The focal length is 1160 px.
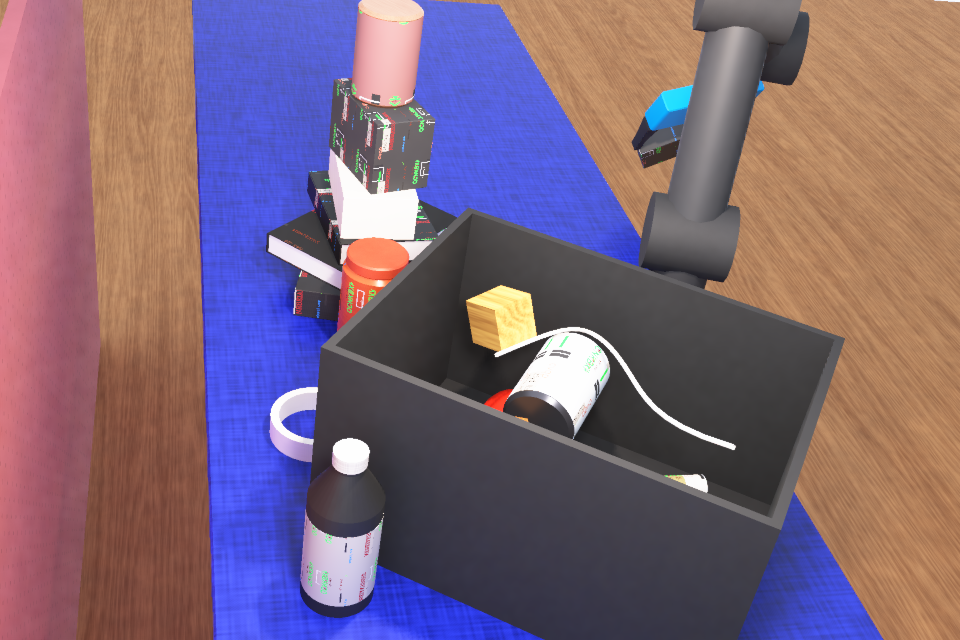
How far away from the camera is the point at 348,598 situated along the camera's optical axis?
1016 mm

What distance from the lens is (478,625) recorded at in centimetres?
104.3

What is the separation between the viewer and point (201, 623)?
207.4 centimetres

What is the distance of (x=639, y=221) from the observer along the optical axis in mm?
3540

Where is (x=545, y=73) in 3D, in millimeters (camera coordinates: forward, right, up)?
(4400, 248, 932)

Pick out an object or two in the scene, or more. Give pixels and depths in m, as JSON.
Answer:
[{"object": "can", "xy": [561, 384], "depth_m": 1.109}, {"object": "box", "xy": [381, 141], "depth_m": 1.317}]

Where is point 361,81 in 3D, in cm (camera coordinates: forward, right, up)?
(132.6, -13.5, 27.2)

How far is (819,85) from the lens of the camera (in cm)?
470.4

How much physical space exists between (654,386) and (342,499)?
40.0 centimetres

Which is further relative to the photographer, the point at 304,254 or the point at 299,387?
the point at 304,254

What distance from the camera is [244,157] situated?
5.582 ft

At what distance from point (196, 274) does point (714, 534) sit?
227.5 cm

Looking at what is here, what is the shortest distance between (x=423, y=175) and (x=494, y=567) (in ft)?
1.735

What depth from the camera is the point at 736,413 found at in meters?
1.192

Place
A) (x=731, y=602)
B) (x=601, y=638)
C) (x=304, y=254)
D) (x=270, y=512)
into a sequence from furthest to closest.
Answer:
(x=304, y=254) > (x=270, y=512) > (x=601, y=638) > (x=731, y=602)

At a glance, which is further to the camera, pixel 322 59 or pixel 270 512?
pixel 322 59

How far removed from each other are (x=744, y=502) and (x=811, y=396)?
150 mm

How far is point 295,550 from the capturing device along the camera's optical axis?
3.564 feet
